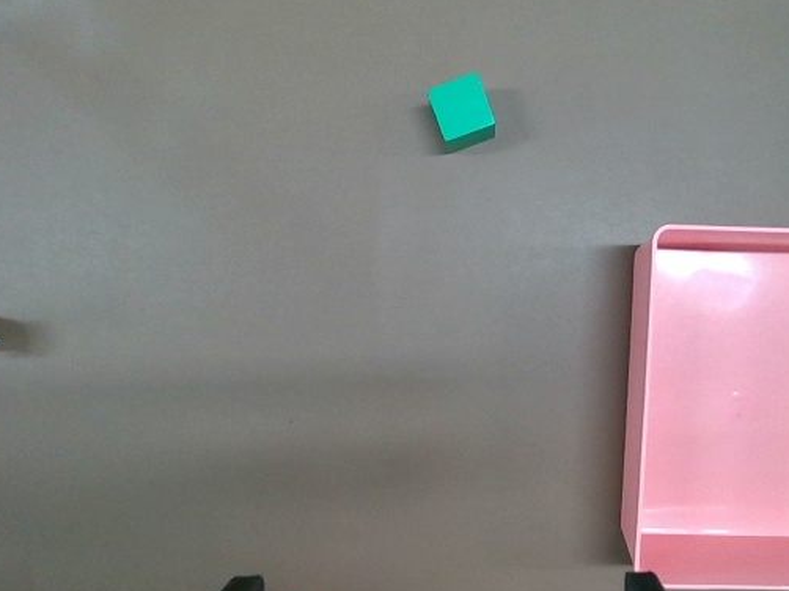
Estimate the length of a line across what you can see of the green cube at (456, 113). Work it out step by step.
Actual size ≈ 4.8 cm
Edge pixels: (438, 120), (488, 103)
Apparent size = sqrt((488 - 438)^2 + (120 - 103)^2) = 53 px
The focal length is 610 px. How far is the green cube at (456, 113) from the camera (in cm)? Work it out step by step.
Depth = focal length * actual size / apparent size = 610 * 4.8 / 53 = 55.2 cm
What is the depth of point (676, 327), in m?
0.610
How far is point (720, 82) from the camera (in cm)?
58.3
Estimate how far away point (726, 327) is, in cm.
61.0
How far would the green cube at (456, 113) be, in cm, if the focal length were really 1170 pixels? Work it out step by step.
Depth = focal length * actual size / apparent size = 1170 * 4.8 / 53 = 106.0 cm
